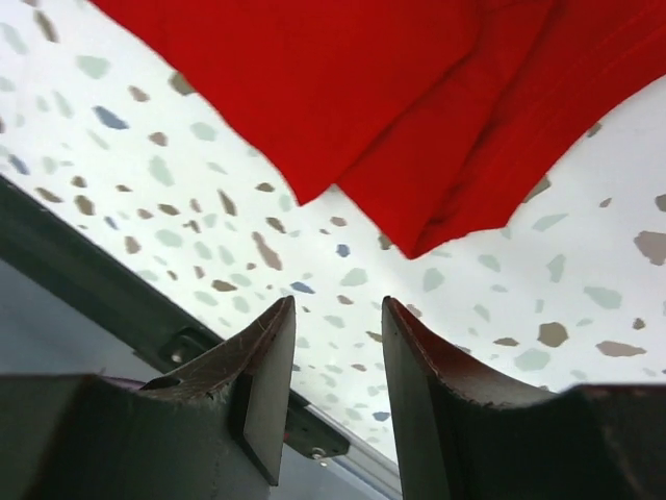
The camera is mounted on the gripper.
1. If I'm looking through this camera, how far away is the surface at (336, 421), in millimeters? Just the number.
387
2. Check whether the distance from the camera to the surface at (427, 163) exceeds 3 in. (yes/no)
yes
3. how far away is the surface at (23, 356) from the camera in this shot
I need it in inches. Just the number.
20.5
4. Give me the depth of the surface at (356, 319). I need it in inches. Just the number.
10.8
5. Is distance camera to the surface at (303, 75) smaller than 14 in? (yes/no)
yes
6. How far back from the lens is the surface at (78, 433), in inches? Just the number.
1.3
